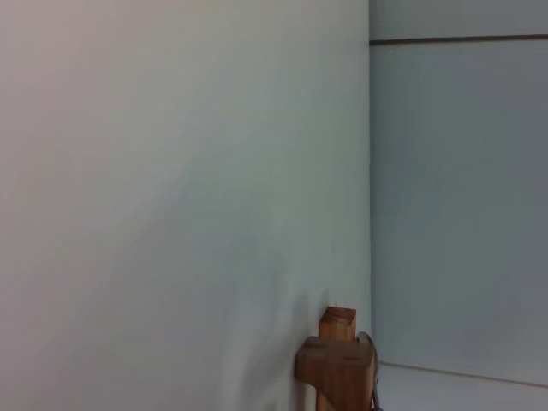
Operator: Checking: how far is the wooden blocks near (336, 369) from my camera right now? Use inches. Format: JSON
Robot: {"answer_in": 7.8}
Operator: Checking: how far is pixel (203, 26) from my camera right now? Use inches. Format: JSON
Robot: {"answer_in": 4.6}
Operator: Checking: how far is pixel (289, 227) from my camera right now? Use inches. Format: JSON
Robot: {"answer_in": 8.0}
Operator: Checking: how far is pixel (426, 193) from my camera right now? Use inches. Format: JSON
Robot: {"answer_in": 19.5}
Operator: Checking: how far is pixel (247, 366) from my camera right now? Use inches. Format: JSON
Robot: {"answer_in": 6.2}
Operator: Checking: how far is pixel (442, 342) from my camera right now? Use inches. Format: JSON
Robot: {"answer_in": 23.3}
